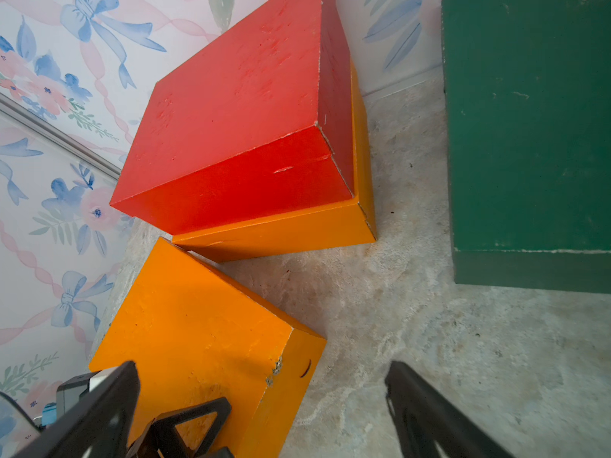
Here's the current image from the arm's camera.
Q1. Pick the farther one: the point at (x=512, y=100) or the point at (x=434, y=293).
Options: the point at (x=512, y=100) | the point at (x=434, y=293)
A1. the point at (x=434, y=293)

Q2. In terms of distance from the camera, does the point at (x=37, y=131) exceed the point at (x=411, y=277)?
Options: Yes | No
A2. Yes

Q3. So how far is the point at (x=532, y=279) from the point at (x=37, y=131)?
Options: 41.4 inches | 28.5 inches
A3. 41.4 inches

